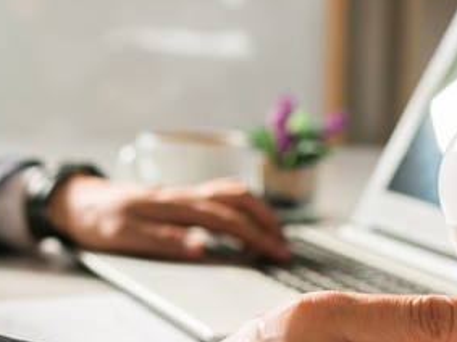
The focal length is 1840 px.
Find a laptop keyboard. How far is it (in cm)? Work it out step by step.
Pixel: (335, 273)
Edge pixels: (259, 265), (430, 291)
Size in pixels = √((430 - 259)² + (291 - 265)²) = 173 px
Real size ≈ 11.3 cm
Depth = focal length · real size / size in pixels = 1840 · 11.3 / 173 = 120.2 cm
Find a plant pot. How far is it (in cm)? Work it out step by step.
Pixel: (289, 191)
Edge pixels: (262, 162), (315, 218)
Size in pixels = √((315 - 262)² + (218 - 162)²) = 77 px
Real size ≈ 6.1 cm
Depth = focal length · real size / size in pixels = 1840 · 6.1 / 77 = 145.8 cm
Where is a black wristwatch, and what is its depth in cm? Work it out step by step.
Pixel: (44, 194)
Edge pixels: (29, 233), (71, 163)
Size in pixels = √((71 - 29)² + (233 - 163)²) = 82 px
Real size ≈ 5.8 cm
Depth = focal length · real size / size in pixels = 1840 · 5.8 / 82 = 130.1 cm
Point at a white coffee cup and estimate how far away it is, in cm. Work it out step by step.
Pixel: (188, 157)
Edge pixels: (118, 158), (257, 155)
Size in pixels = √((257 - 118)² + (158 - 155)²) = 139 px
Real size ≈ 11.1 cm
Depth = focal length · real size / size in pixels = 1840 · 11.1 / 139 = 146.9 cm
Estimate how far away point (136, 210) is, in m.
1.27
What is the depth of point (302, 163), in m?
1.46
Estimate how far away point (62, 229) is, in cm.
131.0
